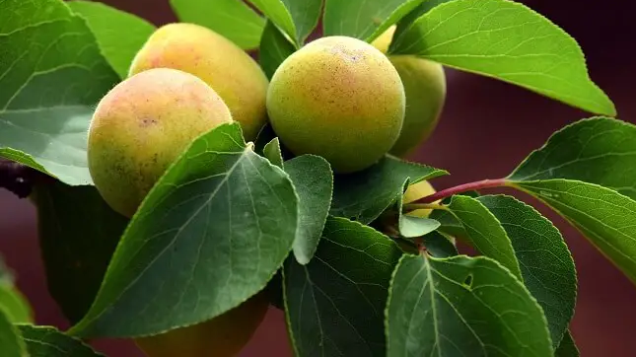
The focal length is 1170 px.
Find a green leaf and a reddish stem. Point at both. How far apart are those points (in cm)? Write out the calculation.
Green leaf: at (506, 48), depth ≈ 34.3 cm
Reddish stem: at (462, 189), depth ≈ 34.3 cm
Gap across the image ≈ 4.3 cm
Depth gap = 34.3 - 34.3 = 0.0 cm
Total distance = √(gap across the image² + depth gap²) = √(4.3² + 0.0²) = 4.3 cm
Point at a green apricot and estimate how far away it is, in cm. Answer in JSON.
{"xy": [148, 131], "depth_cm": 29.7}
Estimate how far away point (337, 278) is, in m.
0.306
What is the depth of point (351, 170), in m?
0.337
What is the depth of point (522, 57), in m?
0.346
